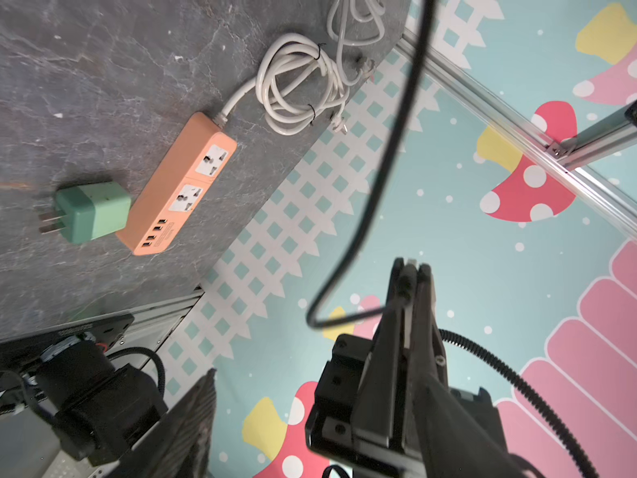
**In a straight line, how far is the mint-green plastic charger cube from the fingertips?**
The mint-green plastic charger cube is 23.2 centimeters away.

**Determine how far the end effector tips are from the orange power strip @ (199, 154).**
Looks like 24.7 centimeters.

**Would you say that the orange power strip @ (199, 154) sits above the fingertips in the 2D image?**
Yes.

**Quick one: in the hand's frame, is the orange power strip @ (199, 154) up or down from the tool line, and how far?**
It's 3.3 centimeters up.

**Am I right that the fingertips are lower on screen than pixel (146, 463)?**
No.

